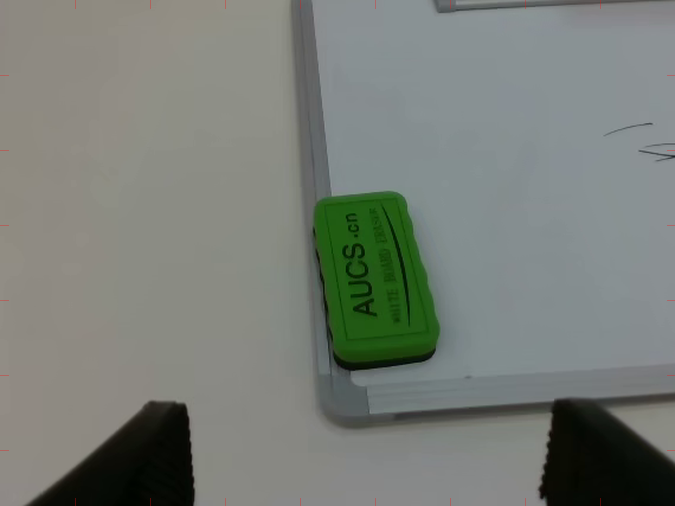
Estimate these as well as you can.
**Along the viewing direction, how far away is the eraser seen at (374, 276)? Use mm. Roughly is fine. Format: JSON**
{"result_mm": 396}

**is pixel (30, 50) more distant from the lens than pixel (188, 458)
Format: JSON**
{"result": true}

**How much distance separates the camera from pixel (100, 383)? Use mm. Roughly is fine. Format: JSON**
{"result_mm": 387}

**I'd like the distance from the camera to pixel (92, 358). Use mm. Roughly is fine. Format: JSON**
{"result_mm": 396}

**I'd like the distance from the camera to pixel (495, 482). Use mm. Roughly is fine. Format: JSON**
{"result_mm": 350}

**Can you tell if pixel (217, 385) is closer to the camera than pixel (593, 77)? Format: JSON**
{"result": true}

